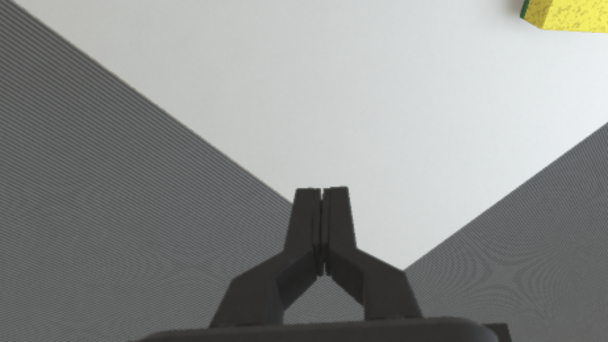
Prompt: Approach-axis distance from fingertips to the point at 236,95, please.
Response: Around 0.20 m to go.

Prompt: The gripper needs to line up with the point at 496,182; what side-to-side move does that take?
Response: Best guess: 0.17 m right.

Prompt: What left-right shift would put the TCP in line with the point at 236,95?
Response: Probably 0.08 m left.

Prompt: In the direction the fingers point, how far is the point at 496,182 ahead of the jaws?
Response: Around 0.24 m forward.

